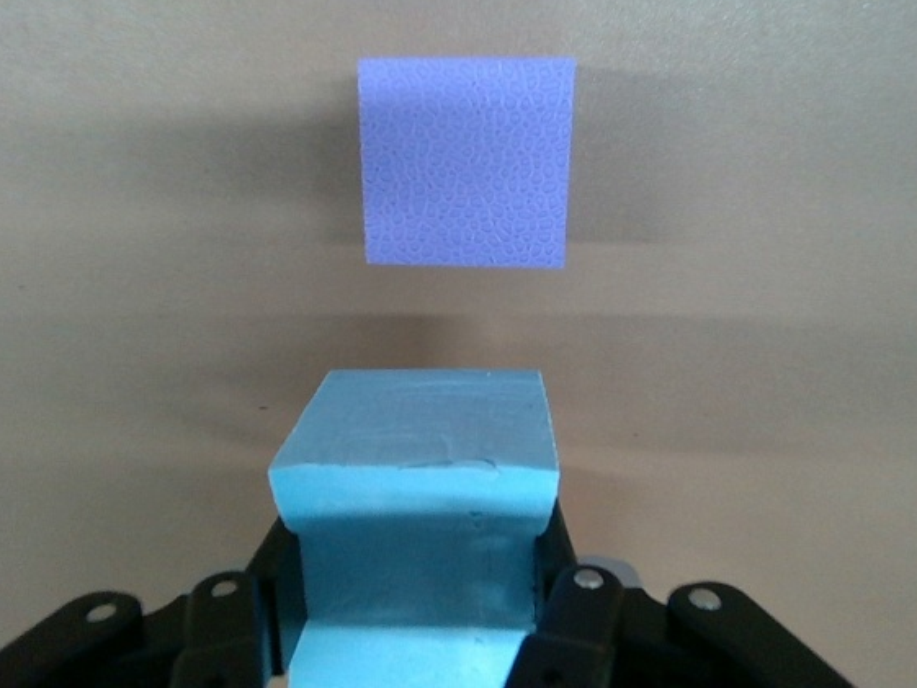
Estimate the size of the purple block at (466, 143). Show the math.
Real size ≈ 6.0 cm
Edges: (466, 58), (466, 265)
Size in the image = 265 - 58 = 207 px
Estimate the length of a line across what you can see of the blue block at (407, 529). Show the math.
Real size ≈ 5.5 cm
Edges: (291, 529), (543, 529)
Size in the image = 543 - 291 = 252 px
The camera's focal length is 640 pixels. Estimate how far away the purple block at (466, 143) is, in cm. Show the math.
Depth = focal length * real size / size in the image = 640 * 6.0 / 207 = 18.6 cm
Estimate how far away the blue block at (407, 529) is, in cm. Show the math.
Depth = focal length * real size / size in the image = 640 * 5.5 / 252 = 14.0 cm
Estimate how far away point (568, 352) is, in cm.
26.6
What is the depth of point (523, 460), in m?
0.132
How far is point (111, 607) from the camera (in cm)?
10.7
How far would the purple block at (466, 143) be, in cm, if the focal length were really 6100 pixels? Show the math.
Depth = focal length * real size / size in the image = 6100 * 6.0 / 207 = 176.8 cm
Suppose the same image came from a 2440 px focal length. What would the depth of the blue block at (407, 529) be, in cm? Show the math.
Depth = focal length * real size / size in the image = 2440 * 5.5 / 252 = 53.3 cm
